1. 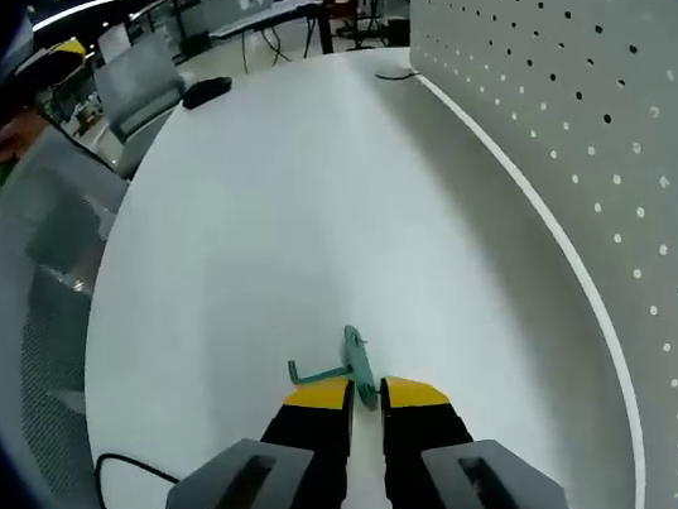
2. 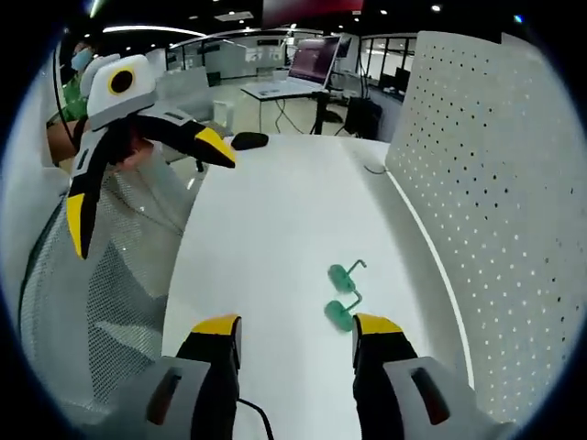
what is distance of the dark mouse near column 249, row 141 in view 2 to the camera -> 45.1 centimetres or so.
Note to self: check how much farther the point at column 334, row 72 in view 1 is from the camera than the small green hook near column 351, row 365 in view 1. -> About 22.8 centimetres further away.
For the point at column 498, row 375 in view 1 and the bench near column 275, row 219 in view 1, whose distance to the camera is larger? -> The bench near column 275, row 219 in view 1.
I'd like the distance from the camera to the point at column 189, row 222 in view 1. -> 20.9 centimetres or so.
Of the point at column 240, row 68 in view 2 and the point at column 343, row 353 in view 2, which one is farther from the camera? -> The point at column 240, row 68 in view 2 is farther.
